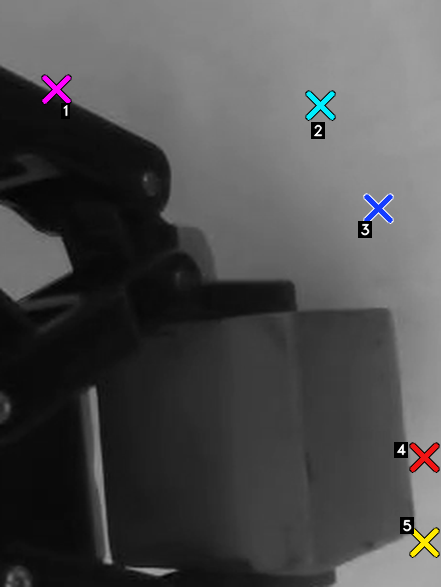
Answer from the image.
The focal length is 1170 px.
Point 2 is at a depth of 0.336 m.
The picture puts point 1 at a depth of 0.384 m.
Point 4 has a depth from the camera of 0.319 m.
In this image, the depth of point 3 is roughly 0.326 m.
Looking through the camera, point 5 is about 0.318 m away.
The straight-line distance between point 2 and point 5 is 0.123 m.
